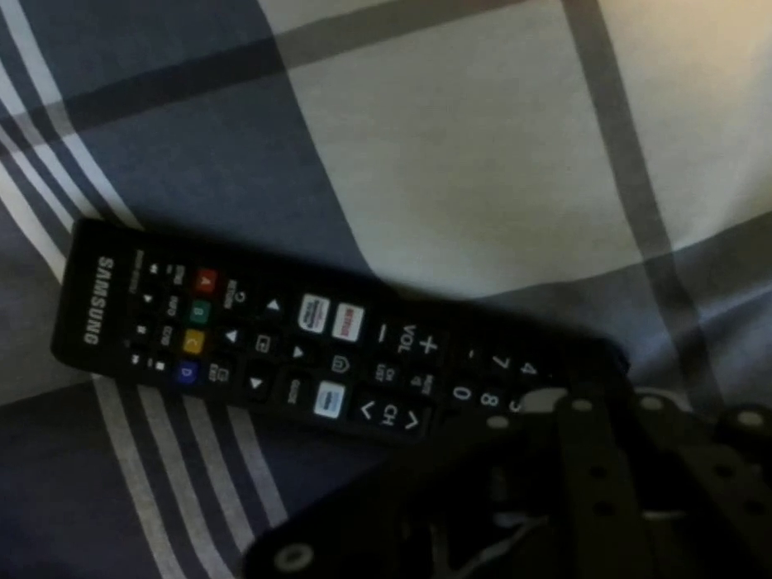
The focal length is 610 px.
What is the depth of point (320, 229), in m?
0.172
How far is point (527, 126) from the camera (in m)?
0.163
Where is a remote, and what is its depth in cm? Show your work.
Position in the image: (307, 334)
Edge pixels: (322, 424), (356, 274)
Apparent size = √((356 − 322)² + (424 − 274)²) = 154 px
Real size ≈ 4.5 cm
Depth = focal length × real size ÷ apparent size = 610 × 4.5 ÷ 154 = 17.8 cm
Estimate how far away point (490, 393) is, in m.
0.177
